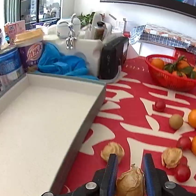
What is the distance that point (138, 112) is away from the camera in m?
0.25

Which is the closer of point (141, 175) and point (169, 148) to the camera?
point (141, 175)

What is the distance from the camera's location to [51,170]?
0.16m

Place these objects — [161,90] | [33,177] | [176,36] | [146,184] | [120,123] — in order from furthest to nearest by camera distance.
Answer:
[176,36]
[161,90]
[120,123]
[33,177]
[146,184]

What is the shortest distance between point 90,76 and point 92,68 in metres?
0.03

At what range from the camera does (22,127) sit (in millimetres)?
218

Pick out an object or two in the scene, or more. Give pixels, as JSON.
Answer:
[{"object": "empty tray", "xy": [96, 112]}]

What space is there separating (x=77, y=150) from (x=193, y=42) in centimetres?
163.9

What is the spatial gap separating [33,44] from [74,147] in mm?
261

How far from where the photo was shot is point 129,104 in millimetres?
270

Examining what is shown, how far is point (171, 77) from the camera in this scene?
0.28m

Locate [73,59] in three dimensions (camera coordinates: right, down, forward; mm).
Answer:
(-60, -90, 328)

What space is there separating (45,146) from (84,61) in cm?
21.0

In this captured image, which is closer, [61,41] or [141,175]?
[141,175]

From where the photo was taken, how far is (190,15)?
4.090ft

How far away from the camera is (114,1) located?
5.000ft

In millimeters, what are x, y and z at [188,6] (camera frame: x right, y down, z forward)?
(947, -1159, 1196)

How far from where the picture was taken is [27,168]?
158 mm
